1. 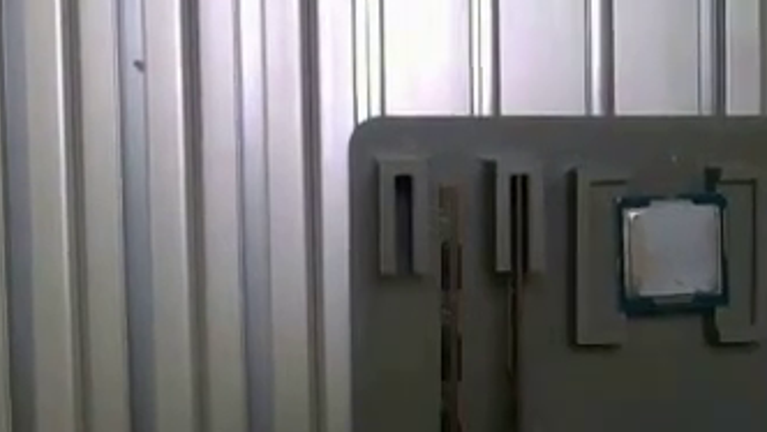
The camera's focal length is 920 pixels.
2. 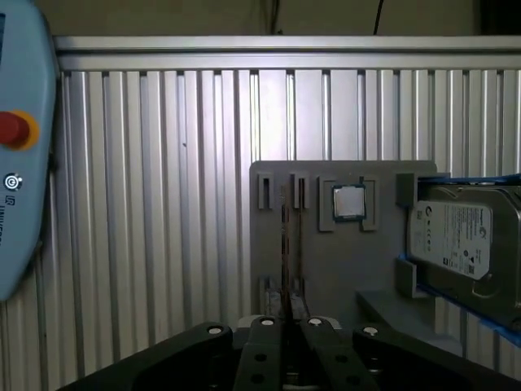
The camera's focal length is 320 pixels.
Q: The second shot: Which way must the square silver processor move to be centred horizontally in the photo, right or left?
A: left
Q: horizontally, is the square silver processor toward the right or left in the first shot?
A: right
